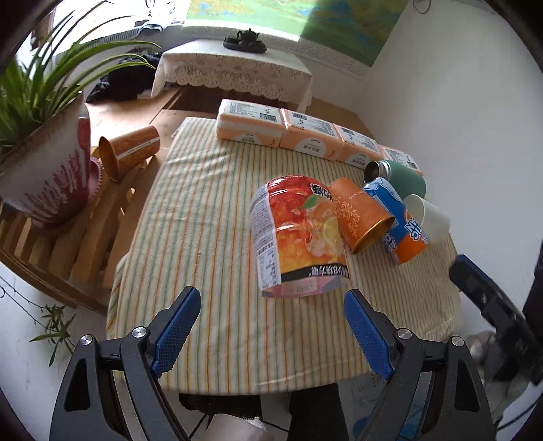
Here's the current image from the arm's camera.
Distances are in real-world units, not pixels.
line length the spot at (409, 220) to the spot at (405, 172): 4.7 inches
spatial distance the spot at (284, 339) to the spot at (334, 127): 15.0 inches
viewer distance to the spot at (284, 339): 7.2 inches
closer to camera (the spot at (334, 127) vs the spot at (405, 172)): the spot at (405, 172)
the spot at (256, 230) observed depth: 7.2 inches
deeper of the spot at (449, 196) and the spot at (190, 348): the spot at (449, 196)
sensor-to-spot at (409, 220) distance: 9.8 inches
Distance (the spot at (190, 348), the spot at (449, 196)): 45.0 inches
